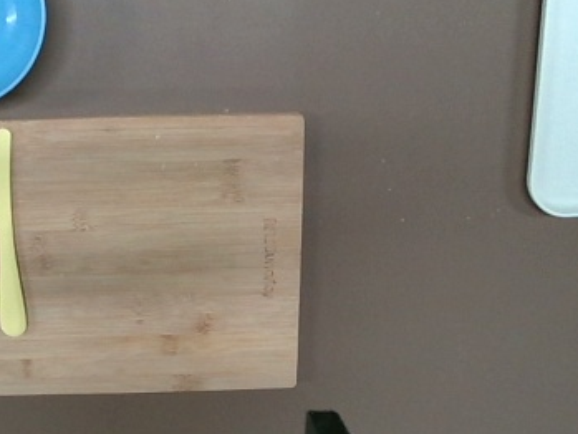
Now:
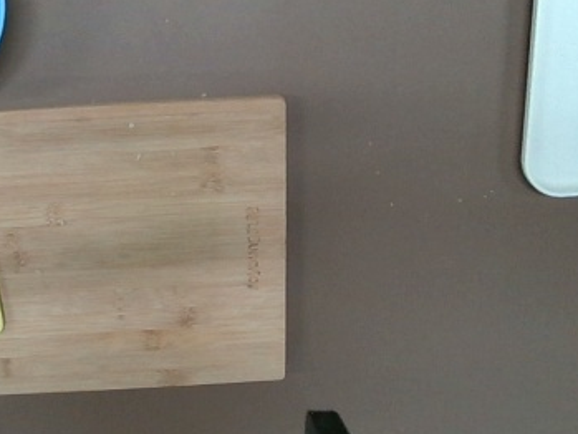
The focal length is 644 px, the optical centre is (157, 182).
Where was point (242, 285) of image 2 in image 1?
[257, 294]
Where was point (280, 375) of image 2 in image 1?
[291, 383]
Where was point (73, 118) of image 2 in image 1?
[102, 128]
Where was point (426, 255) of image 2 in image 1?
[435, 270]
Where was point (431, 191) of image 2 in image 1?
[440, 208]
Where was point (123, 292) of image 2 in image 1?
[143, 297]
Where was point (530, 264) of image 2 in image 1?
[535, 281]
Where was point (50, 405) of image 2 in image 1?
[67, 406]
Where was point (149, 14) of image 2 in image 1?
[178, 32]
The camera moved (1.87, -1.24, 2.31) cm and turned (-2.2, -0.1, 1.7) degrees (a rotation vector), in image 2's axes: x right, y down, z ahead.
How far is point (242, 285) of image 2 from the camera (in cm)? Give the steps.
Match in image 1: (257, 294)
Lens distortion: small
Without the rotation = (257, 294) rotated by (2.2, 0.1, -1.7) degrees = (260, 266)
Shift in y = 266 - 285 = -19 px
Pixels from centre = 266 - 182 = 84 px
Depth = (focal length * move down - pixels from centre * move ahead) / shift = (644 * (-1.24) - 84 * 2.31) / (-19) = (-798.56 - 194.04) / (-19) = -992.6 / (-19) = 52.2 cm
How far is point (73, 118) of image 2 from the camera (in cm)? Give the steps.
Match in image 1: (102, 128)
Lens distortion: small
Without the rotation = (102, 128) rotated by (2.2, 0.1, -1.7) degrees = (101, 105)
Shift in x = 101 - 73 = 28 px
Pixels from centre = 101 - 157 = -56 px
Depth = (focal length * move right - pixels from centre * move ahead) / shift = (644 * 1.87 - (-56) * 2.31) / 28 = (1204.28 - (-129.36)) / 28 = 1333.64 / 28 = 47.6 cm
